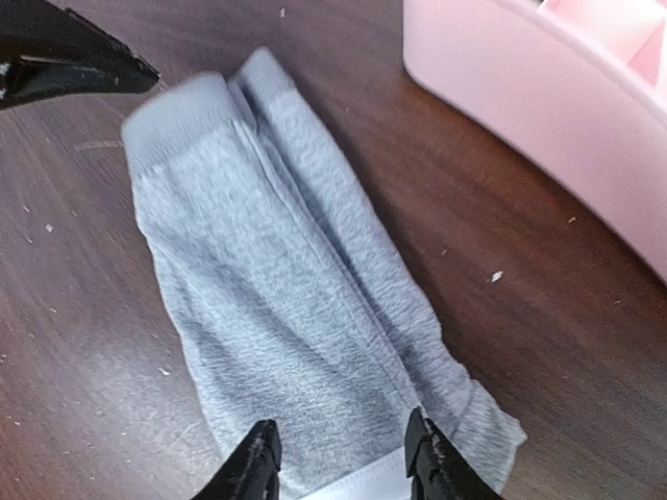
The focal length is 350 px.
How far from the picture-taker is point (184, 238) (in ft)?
0.46

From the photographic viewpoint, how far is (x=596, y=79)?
0.283 feet

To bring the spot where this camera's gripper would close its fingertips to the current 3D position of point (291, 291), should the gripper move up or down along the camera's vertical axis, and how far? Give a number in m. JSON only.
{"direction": "up", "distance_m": 0.038}

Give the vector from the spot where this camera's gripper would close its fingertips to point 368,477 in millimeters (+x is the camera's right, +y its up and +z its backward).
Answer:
(9, -31, -20)

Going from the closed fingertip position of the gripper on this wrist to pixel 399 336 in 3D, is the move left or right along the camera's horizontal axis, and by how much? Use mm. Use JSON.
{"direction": "right", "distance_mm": 22}

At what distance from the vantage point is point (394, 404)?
0.401ft

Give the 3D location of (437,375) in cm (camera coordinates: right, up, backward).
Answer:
(3.8, -4.9, -12.6)

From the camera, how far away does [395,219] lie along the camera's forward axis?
0.513 feet

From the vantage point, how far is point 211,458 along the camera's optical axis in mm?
136

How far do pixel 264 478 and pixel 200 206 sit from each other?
109mm

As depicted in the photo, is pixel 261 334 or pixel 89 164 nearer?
pixel 261 334

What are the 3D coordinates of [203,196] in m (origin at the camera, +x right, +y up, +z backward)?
(-0.058, 0.022, -0.144)

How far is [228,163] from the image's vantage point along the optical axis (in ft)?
0.45

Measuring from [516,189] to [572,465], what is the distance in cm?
14.2

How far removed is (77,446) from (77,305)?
0.266 ft

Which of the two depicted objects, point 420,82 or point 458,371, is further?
point 420,82

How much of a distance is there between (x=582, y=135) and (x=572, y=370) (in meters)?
0.11

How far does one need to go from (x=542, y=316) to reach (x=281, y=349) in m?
0.12

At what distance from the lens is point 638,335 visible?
13.6 cm

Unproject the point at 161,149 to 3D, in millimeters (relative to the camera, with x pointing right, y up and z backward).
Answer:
(-80, 44, -142)

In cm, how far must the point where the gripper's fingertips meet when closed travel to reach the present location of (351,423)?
3.1

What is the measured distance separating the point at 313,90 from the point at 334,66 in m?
0.02

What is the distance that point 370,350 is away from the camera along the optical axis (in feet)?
0.41

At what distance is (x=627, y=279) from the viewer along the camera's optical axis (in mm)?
143

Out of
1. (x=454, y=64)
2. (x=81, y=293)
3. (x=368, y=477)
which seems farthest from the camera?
(x=81, y=293)

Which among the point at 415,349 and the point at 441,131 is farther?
the point at 441,131

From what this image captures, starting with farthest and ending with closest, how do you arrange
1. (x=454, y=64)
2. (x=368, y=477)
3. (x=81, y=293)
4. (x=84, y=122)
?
(x=84, y=122) > (x=81, y=293) > (x=454, y=64) > (x=368, y=477)
